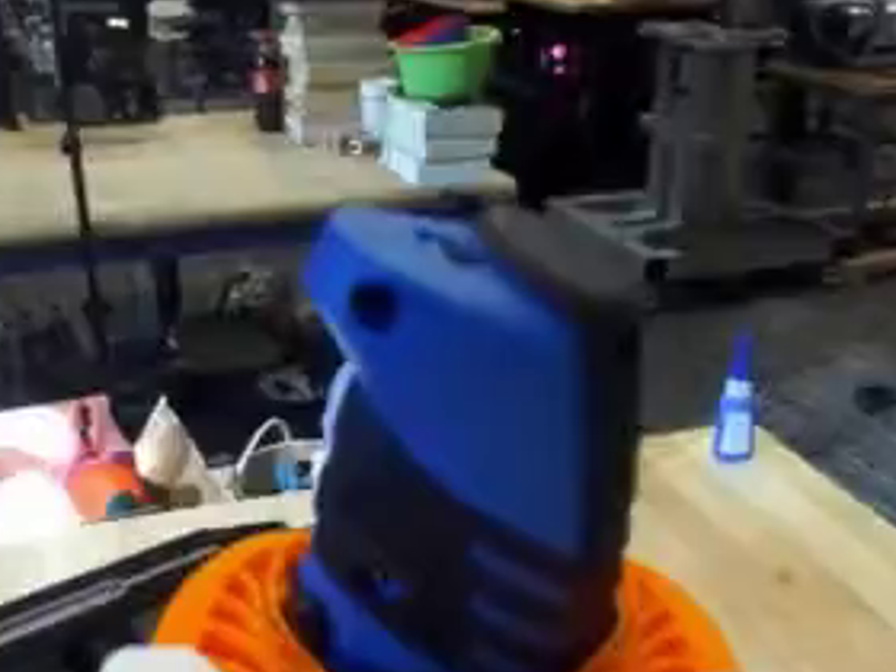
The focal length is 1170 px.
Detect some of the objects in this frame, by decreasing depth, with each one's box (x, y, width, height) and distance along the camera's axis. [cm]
1. green plastic bowl: [390, 26, 109, 76]; 208.5 cm
2. book stack: [381, 93, 121, 96]; 206.8 cm
3. small blue glue bottle: [714, 333, 44, 131]; 99.3 cm

